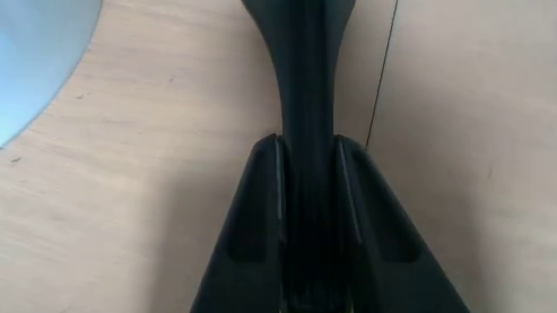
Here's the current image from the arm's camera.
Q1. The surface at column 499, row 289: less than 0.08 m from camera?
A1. No.

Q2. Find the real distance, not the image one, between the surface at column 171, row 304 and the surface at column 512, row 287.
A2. The real-world distance between the surface at column 171, row 304 and the surface at column 512, row 287 is approximately 0.142 m.

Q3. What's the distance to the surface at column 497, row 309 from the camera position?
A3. The camera sees the surface at column 497, row 309 at a depth of 0.151 m.

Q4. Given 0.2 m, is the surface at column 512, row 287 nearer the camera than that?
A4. Yes.

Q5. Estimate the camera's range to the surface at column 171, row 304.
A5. The surface at column 171, row 304 lies at roughly 0.151 m from the camera.

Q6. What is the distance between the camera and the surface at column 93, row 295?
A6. The range from the camera to the surface at column 93, row 295 is 0.151 m.

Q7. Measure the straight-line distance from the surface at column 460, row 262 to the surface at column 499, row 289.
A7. Straight-line distance, the surface at column 460, row 262 to the surface at column 499, row 289: 0.019 m.

